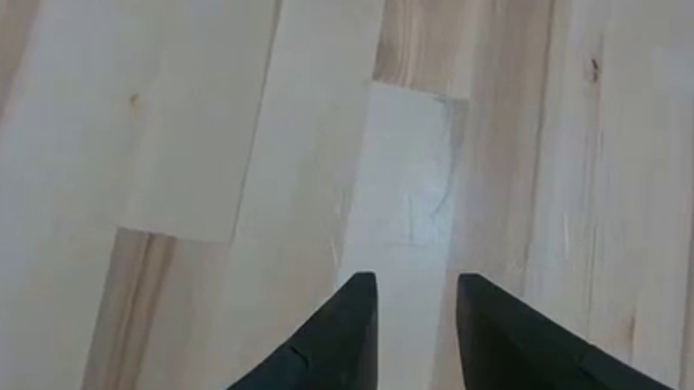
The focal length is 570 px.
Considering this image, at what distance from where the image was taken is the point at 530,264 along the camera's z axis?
23.9 cm

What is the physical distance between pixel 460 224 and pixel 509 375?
16.3cm

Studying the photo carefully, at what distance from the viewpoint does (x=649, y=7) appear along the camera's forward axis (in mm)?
267

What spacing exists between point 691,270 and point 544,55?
117 mm

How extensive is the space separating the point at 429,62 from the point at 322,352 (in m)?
0.196

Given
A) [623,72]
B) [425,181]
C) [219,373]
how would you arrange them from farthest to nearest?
[623,72]
[425,181]
[219,373]

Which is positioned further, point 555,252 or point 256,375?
point 555,252

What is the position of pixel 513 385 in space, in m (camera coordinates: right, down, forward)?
(0.022, 0.026, 0.076)

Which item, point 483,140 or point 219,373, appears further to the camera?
point 483,140

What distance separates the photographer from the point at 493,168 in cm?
24.3

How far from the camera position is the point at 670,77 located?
0.263 metres

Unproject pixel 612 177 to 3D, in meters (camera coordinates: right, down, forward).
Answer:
(0.119, -0.008, 0.250)

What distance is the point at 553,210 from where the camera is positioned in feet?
0.800

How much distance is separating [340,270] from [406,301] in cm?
3.0

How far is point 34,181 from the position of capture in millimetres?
217

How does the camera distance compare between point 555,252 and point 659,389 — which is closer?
point 659,389

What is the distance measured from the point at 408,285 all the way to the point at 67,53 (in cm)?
16.4

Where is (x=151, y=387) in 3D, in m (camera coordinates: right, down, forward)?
(-0.072, 0.071, 0.211)

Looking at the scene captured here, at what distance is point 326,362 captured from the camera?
6.9 cm

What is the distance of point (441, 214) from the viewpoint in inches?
9.33

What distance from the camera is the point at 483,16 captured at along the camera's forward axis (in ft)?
0.834

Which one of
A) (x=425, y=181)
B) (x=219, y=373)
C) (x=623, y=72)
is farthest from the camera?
(x=623, y=72)
